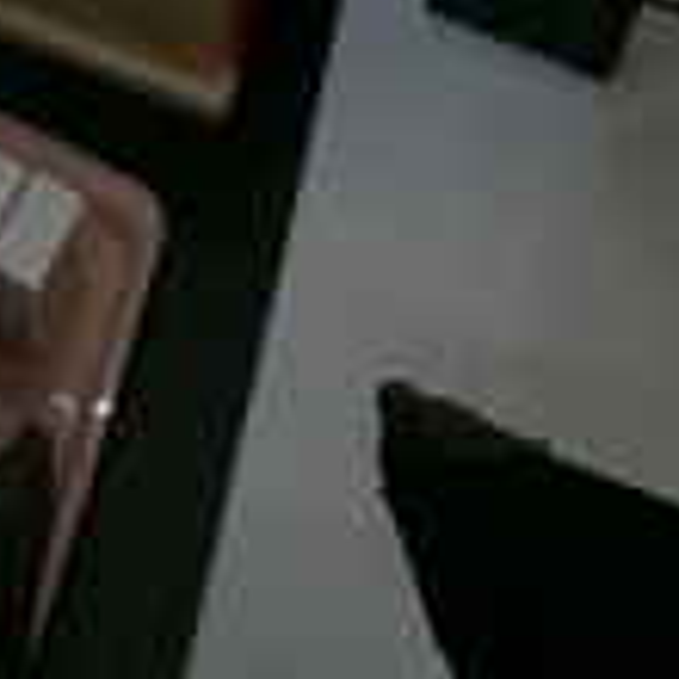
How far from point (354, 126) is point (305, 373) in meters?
0.09

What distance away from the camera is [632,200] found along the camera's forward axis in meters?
0.42

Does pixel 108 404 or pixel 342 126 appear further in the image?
pixel 342 126

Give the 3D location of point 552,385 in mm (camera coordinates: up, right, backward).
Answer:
(-13, 78, -377)

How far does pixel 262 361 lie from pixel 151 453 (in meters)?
0.05

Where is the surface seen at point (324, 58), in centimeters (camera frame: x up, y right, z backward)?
(9.2, -0.7, -42.4)

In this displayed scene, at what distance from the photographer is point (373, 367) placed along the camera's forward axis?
36.5 cm

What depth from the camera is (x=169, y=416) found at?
342 millimetres

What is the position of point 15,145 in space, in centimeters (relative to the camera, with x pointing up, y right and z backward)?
(5.7, -12.7, -36.7)

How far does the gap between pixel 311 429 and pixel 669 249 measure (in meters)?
0.17

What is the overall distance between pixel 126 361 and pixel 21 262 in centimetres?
5.0

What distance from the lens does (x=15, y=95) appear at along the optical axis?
385 mm

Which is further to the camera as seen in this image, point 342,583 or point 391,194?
point 391,194

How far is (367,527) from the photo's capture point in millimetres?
339

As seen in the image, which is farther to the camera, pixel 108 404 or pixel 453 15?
pixel 453 15

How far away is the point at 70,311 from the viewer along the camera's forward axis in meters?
0.35

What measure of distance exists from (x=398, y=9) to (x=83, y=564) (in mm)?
238

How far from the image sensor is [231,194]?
0.39 m

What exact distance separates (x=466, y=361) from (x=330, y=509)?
0.07 meters

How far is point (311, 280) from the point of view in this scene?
0.37 metres

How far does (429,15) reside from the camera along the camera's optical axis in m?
0.44
